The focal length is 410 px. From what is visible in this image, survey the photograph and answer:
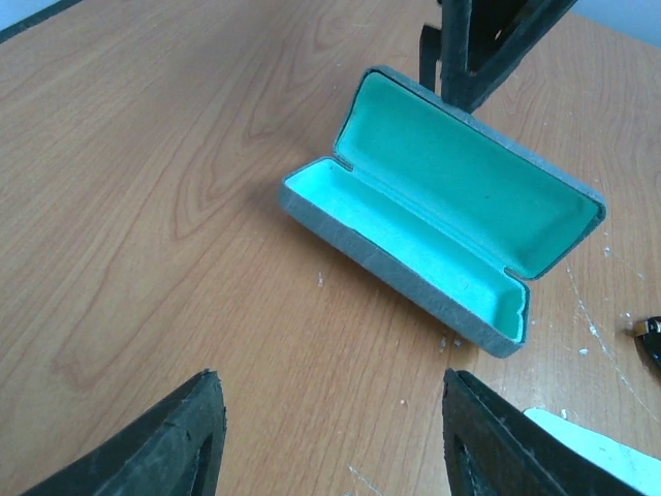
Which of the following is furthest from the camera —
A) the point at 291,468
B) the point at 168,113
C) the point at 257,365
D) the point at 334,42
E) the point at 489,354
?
the point at 334,42

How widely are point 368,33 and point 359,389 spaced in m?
0.360

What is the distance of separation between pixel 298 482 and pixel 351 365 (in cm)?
6.2

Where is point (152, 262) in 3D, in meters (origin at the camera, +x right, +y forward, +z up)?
(-0.098, 0.226, -0.008)

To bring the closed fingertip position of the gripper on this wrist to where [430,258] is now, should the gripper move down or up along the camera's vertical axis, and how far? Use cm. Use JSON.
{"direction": "up", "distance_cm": 2.9}

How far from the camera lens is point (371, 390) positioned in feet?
0.703

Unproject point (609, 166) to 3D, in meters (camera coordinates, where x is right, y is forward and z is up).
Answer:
(0.268, 0.379, 0.078)

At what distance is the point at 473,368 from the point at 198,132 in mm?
239

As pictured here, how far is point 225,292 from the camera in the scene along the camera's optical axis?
22.6 centimetres

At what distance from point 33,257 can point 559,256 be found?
0.291m

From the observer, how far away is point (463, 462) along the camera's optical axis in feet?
0.281

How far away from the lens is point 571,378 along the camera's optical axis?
244 mm

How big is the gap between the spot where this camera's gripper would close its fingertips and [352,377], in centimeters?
12.6

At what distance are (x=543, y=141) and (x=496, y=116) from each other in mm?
50

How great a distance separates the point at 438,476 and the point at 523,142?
11.77 inches

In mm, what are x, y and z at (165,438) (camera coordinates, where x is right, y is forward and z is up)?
(-27, 68, -32)

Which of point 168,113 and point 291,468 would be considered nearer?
point 291,468

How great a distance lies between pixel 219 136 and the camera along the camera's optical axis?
0.951 feet

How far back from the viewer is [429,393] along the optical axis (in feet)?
0.722

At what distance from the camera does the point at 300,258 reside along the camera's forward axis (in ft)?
0.817

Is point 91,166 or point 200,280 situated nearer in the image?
point 200,280

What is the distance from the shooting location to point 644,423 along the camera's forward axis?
239 millimetres

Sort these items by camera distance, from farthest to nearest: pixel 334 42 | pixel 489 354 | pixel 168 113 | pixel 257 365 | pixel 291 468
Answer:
pixel 334 42 > pixel 168 113 > pixel 489 354 > pixel 257 365 > pixel 291 468

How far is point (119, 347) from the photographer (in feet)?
0.650

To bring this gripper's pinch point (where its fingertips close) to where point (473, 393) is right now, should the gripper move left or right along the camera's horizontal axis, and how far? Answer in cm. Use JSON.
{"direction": "right", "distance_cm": 2.8}

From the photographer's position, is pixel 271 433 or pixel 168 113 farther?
pixel 168 113

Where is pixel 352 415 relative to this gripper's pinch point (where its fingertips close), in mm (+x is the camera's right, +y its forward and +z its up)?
(12, 110, -50)
